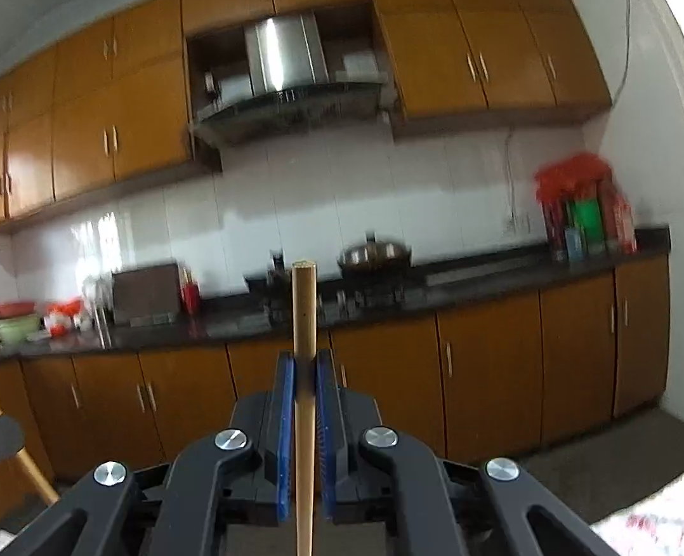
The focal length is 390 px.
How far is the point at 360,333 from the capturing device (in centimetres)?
131.1

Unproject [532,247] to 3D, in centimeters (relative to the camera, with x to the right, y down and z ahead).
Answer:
(95.6, -14.5, 180.0)

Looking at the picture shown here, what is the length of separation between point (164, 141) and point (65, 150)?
1.930 feet

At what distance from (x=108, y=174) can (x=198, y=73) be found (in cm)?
64.2

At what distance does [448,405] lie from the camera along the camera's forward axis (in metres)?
1.33

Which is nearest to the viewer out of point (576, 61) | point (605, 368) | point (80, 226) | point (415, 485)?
point (415, 485)

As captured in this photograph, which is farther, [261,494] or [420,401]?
[420,401]

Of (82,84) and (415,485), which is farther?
(82,84)

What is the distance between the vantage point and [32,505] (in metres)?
1.17

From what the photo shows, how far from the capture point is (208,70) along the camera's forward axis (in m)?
1.72

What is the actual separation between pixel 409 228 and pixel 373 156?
1.259 ft

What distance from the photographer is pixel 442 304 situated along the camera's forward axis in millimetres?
1298

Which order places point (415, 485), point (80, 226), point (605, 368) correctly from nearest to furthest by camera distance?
point (415, 485) → point (605, 368) → point (80, 226)

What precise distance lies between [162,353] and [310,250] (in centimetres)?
84.1

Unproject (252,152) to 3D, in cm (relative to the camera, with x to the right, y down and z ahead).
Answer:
(-43.7, -62.2, 183.1)

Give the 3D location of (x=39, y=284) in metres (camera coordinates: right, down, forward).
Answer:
(-1.878, 0.056, 1.914)

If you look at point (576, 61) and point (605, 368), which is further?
point (576, 61)

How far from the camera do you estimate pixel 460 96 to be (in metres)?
1.44

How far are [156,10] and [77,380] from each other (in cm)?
177.5

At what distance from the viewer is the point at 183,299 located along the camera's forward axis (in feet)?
5.98

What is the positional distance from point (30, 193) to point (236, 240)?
1152 millimetres

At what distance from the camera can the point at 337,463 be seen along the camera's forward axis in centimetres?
7.5

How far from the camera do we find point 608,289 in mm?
1278
